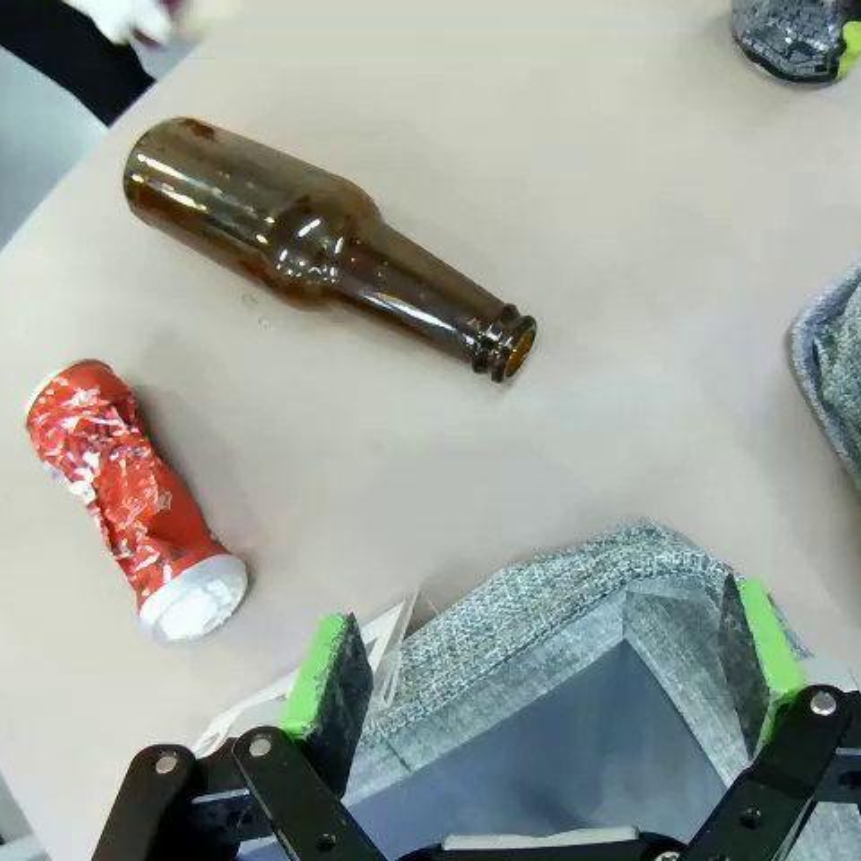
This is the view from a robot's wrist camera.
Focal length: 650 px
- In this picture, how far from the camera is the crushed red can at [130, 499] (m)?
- 0.245 m
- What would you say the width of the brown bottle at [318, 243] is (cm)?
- 4.7 cm
